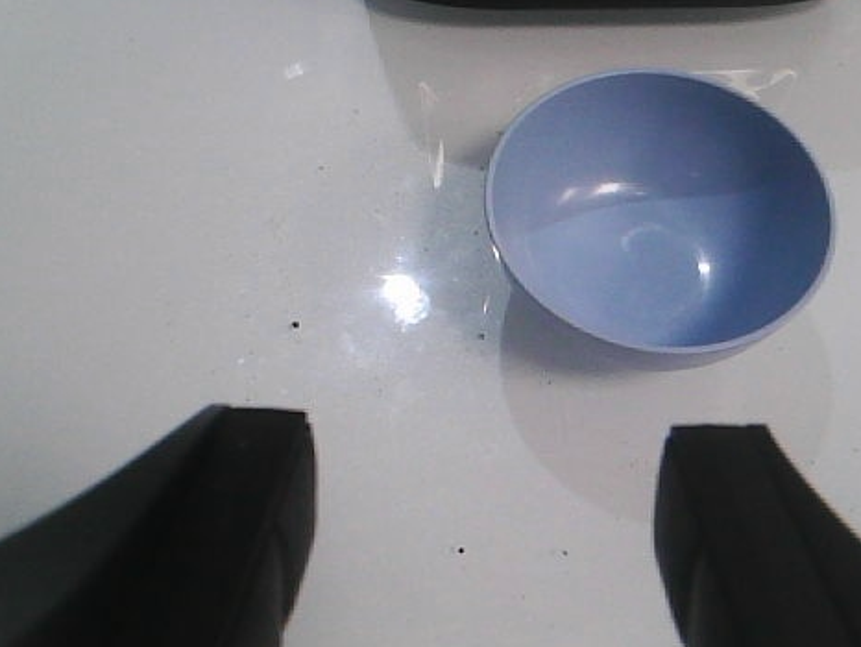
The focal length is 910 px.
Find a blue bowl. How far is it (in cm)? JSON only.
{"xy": [662, 213], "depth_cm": 40.5}
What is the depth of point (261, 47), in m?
0.463
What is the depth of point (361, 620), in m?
0.320
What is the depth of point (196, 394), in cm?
36.4
